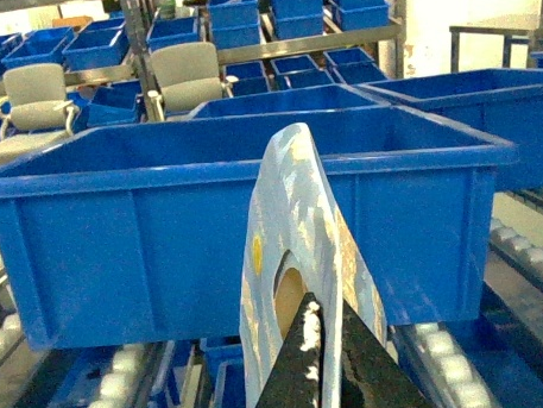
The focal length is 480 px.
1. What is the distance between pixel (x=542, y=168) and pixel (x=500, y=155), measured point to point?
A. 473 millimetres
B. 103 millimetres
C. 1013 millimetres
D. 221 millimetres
A
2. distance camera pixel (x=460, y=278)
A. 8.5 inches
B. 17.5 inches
B
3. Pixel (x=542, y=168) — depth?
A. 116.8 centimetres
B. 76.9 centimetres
B
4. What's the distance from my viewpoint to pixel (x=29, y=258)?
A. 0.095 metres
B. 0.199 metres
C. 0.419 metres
C
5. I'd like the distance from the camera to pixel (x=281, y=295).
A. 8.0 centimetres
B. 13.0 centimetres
B
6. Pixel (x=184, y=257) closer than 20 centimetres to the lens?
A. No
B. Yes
A
